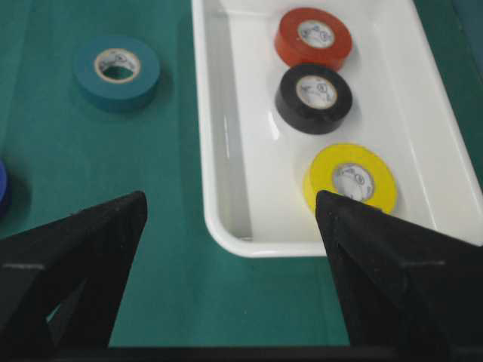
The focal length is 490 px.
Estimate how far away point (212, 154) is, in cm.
35.2
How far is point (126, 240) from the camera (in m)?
0.141
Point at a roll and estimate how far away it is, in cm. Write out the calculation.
Position in the image: (314, 97)
Edge pixels: (280, 83), (345, 115)
Apparent size = √((345 - 280)² + (115 - 83)²) = 72 px
Physical size ≈ 6.2 cm
Distance from the camera = focal length × physical size / apparent size = 490 × 6.2 / 72 = 42.2 cm
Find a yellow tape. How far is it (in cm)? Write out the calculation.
Position in the image: (346, 169)
Edge pixels: (305, 176), (394, 179)
Apparent size = √((394 - 305)² + (179 - 176)²) = 89 px
Physical size ≈ 7.5 cm
Distance from the camera = focal length × physical size / apparent size = 490 × 7.5 / 89 = 41.3 cm
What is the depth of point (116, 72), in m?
0.421
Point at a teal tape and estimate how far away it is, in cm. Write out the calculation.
Position in the image: (113, 52)
Edge pixels: (74, 73), (159, 73)
Apparent size = 159 - 74 = 85 px
Physical size ≈ 6.8 cm
Distance from the camera = focal length × physical size / apparent size = 490 × 6.8 / 85 = 39.2 cm
